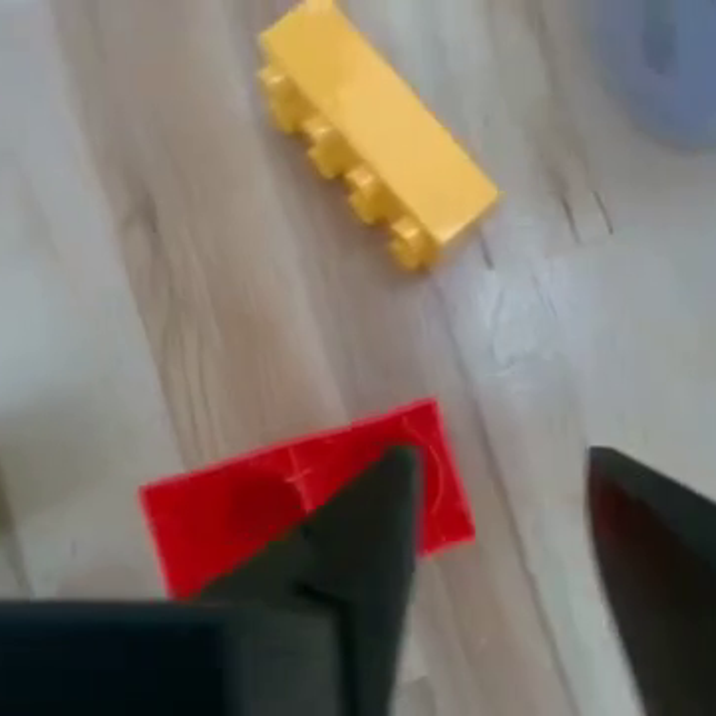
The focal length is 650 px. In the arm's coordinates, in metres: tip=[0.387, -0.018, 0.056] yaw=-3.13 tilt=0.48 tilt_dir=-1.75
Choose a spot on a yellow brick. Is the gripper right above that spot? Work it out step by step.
Yellow brick: at (378, 130)
Where the gripper would land: (459, 457)
Error right in the image ≈ -0.023 m
Error up in the image ≈ 0.075 m
Image right, in the arm's axes = (cos(yaw), sin(yaw)) = (cos(-3.13), sin(-3.13)) = (-1.000, -0.012)
Image up, in the arm's axes = (-sin(yaw), cos(yaw)) = (0.012, -1.000)
Move = error right × image right + error up × image up = -0.023 × (-1.000, -0.012) + 0.075 × (0.012, -1.000) = (0.024, -0.075) m
Target = tip + move = (0.387, -0.018) + (0.024, -0.075) = (0.411, -0.093) m
Length of the move = √(0.024² + (-0.075)²) = 0.079 m
Lined up (within 0.02 m)? 0.079 ≥ 0.02, so no
